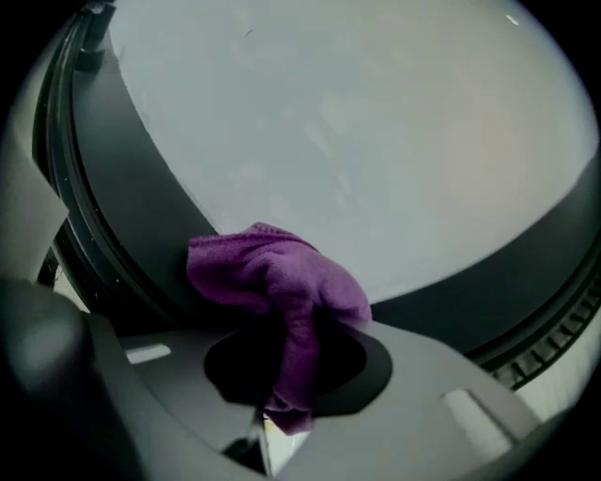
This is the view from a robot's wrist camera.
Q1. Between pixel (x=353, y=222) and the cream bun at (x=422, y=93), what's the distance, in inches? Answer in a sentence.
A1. There isn't a cream bun in this view.

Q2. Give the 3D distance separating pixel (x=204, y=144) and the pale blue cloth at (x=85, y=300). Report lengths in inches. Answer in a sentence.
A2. This photo doesn't show any pale blue cloth.

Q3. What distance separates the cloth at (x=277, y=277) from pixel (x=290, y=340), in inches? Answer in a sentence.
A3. The real-world distance between the cloth at (x=277, y=277) and pixel (x=290, y=340) is approximately 1.8 inches.

